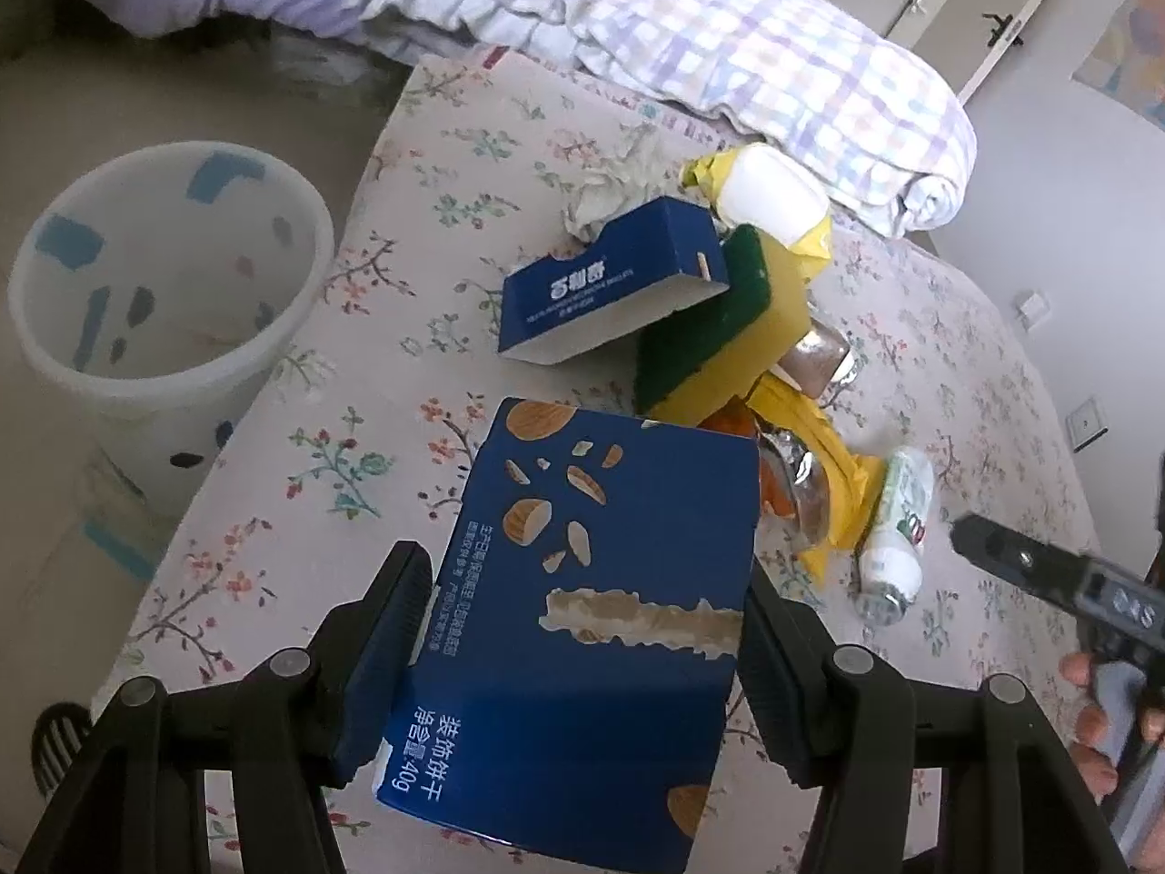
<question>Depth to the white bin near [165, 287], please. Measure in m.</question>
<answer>Around 0.316 m.</answer>
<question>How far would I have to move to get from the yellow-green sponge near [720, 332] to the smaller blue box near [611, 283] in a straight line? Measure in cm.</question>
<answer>Straight line: 4.8 cm.</answer>
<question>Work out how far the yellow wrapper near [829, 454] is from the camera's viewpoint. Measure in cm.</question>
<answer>About 25.8 cm.</answer>
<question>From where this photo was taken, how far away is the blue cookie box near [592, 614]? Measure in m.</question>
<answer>It's 0.086 m away.</answer>
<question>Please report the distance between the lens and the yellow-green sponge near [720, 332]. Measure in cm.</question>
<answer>Somewhere near 21.5 cm.</answer>
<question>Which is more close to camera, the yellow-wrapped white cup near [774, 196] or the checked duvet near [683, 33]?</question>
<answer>That would be the yellow-wrapped white cup.</answer>
